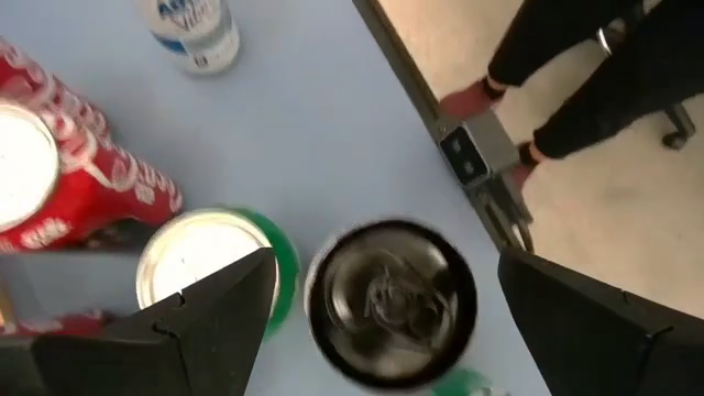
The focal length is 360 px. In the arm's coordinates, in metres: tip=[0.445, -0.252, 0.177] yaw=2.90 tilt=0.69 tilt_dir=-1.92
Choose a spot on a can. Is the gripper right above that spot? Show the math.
Can: at (211, 235)
Where the gripper would land: (383, 268)
Error right in the picture: about -0.066 m
Error up in the picture: about 0.017 m
Picture right, in the arm's axes = (cos(yaw), sin(yaw)) = (cos(2.90), sin(2.90)) = (-0.971, 0.239)
Picture up, in the arm's axes = (-sin(yaw), cos(yaw)) = (-0.239, -0.971)
Move = error right * picture right + error up * picture up = -0.066 * (-0.971, 0.239) + 0.017 * (-0.239, -0.971) = (0.060, -0.032) m
Goal = tip + move = (0.445, -0.252) + (0.060, -0.032) = (0.505, -0.284) m
Length of the move = sqrt(0.060^2 + (-0.032)^2) = 0.068 m
Lined up (within 0.02 m)? 0.068 >= 0.02, so no
